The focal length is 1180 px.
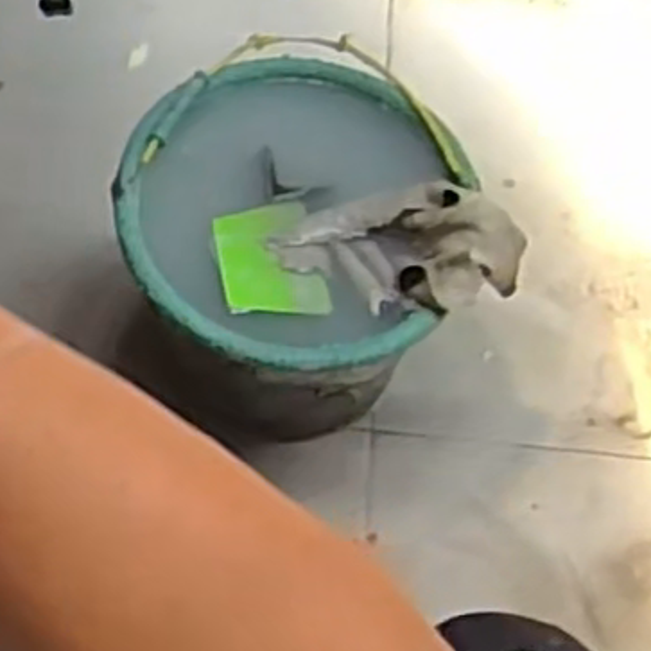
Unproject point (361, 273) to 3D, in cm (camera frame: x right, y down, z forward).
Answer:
(2.7, -4.1, 91.3)

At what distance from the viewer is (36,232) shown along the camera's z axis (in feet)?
3.833

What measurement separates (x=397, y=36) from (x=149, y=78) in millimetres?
292

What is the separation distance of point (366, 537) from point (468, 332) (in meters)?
0.214

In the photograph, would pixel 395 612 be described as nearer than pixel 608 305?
Yes

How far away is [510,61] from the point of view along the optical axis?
1.365m

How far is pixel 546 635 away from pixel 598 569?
360mm

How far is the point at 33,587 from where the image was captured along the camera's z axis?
0.821 feet

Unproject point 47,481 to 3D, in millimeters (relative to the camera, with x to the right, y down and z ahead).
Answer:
(-58, 33, 247)

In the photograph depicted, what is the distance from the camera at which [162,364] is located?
3.422 feet

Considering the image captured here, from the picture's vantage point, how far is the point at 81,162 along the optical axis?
1.203 m

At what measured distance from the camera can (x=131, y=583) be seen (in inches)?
10.19

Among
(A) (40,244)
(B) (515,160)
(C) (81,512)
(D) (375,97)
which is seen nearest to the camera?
(C) (81,512)

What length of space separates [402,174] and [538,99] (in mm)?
477

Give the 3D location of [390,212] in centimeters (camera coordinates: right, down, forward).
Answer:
(5.1, -9.0, 93.3)

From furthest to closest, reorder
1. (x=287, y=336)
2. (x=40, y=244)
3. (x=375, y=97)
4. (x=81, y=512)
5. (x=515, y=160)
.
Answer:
(x=515, y=160), (x=40, y=244), (x=375, y=97), (x=287, y=336), (x=81, y=512)

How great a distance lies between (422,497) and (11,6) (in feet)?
2.405

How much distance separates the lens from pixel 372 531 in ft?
3.371

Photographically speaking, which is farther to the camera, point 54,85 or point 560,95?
point 560,95

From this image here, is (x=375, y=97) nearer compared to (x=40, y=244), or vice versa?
(x=375, y=97)

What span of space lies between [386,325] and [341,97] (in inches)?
9.08

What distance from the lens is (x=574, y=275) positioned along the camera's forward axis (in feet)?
3.947

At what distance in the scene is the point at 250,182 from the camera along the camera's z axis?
0.954m
